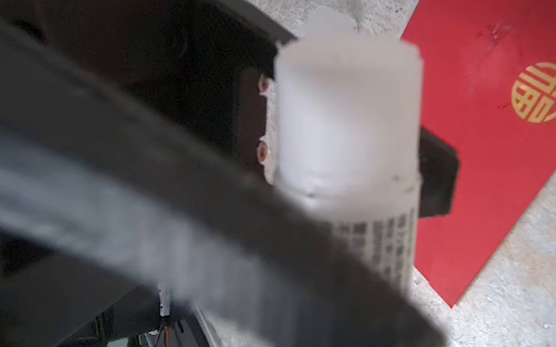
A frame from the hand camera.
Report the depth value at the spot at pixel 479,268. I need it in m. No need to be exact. about 0.20 metres
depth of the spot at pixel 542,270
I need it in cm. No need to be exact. about 18 centimetres
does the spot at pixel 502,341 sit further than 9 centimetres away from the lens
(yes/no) yes
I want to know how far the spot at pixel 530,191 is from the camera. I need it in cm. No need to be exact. about 18 centimetres
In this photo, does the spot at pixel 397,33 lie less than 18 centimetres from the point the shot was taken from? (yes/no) no
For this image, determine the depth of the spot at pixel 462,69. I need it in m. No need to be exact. about 0.21 metres
